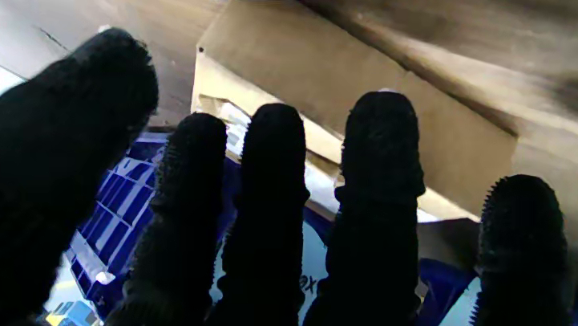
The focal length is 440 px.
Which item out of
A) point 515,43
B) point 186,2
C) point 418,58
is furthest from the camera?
point 186,2

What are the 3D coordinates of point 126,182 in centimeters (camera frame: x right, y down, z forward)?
(-13.4, 1.6, 35.3)

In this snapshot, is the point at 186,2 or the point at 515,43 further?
the point at 186,2

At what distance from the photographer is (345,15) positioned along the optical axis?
136 millimetres

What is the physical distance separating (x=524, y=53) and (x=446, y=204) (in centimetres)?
5.1

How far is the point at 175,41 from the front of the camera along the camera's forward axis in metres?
0.222

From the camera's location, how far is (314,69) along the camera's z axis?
13.6 cm

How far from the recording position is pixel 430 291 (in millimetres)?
281

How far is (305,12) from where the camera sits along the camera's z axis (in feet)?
0.454

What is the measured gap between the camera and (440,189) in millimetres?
138

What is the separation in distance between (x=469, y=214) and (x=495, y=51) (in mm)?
50

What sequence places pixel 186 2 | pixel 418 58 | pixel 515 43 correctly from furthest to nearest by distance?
pixel 186 2 → pixel 418 58 → pixel 515 43

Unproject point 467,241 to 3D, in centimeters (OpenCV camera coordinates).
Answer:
(9.9, 4.3, 25.3)

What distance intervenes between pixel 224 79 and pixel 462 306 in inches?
7.53

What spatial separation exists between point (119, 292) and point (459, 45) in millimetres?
240

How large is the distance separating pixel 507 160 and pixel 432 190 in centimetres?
2.8

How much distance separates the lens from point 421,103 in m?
0.140

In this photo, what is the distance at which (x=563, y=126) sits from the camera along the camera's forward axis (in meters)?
0.131

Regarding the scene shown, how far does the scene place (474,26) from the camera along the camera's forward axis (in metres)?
0.115

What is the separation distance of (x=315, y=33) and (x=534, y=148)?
81 mm

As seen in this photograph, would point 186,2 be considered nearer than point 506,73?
No

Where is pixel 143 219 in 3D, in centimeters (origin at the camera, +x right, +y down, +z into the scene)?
(-9.7, 3.7, 28.6)

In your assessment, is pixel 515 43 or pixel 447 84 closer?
pixel 515 43
